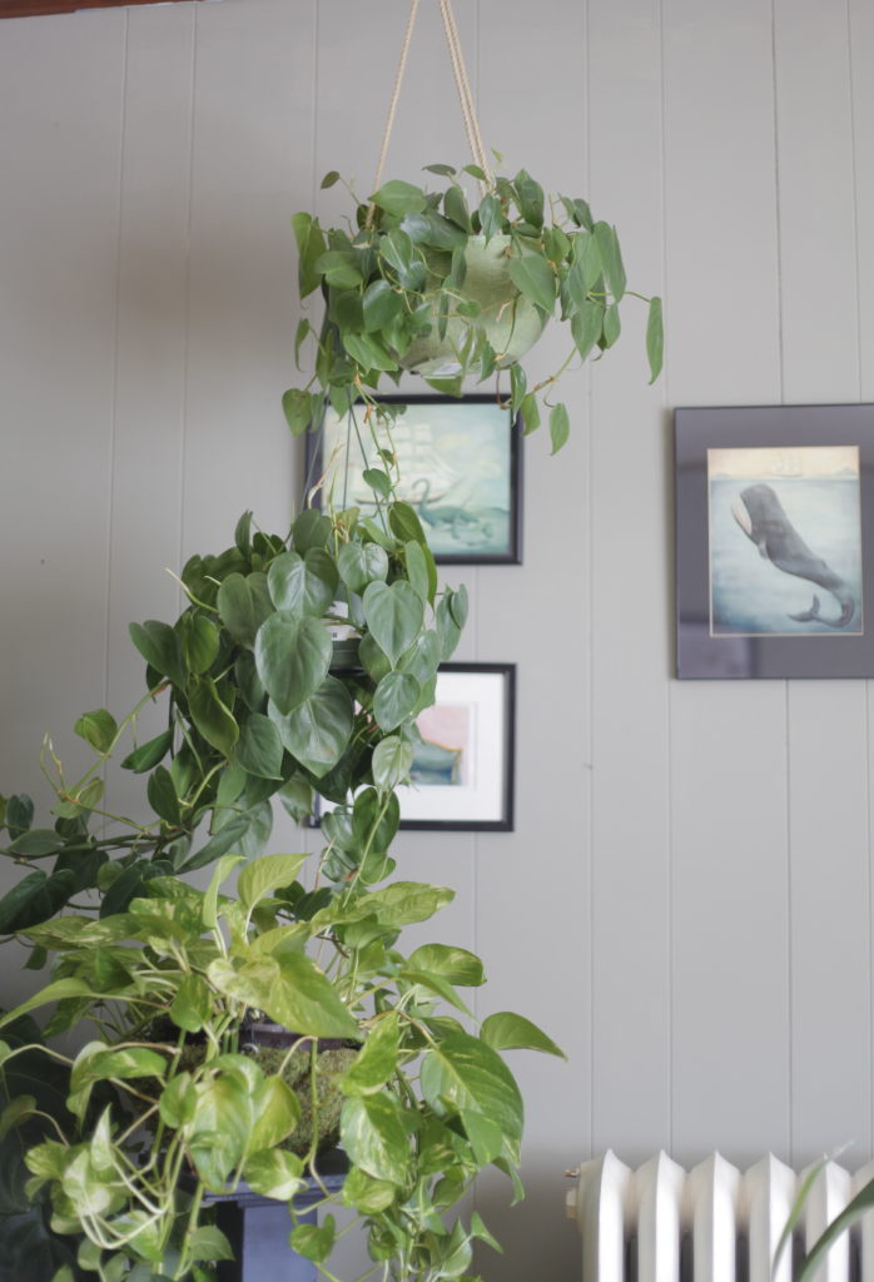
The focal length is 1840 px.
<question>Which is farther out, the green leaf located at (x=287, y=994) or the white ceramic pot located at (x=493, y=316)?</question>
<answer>the white ceramic pot</answer>
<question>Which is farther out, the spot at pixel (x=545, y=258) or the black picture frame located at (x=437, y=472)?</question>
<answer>the black picture frame located at (x=437, y=472)</answer>
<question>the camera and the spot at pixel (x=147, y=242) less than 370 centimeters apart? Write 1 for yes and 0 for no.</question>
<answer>1</answer>
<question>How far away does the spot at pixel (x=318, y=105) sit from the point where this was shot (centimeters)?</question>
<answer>284.9 centimeters</answer>
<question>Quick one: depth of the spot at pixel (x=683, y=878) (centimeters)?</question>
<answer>267.9 centimeters</answer>
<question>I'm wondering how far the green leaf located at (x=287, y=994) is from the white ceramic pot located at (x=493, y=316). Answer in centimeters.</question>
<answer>96.8 centimeters</answer>
